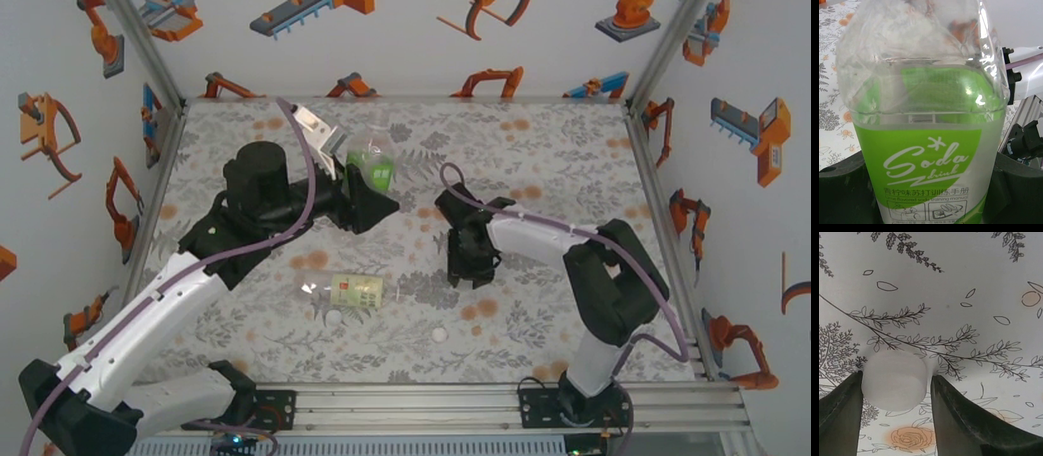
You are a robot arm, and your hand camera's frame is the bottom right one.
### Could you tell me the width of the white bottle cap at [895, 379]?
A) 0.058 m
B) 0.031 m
B

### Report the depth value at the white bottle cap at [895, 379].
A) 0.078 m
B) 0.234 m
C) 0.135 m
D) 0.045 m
C

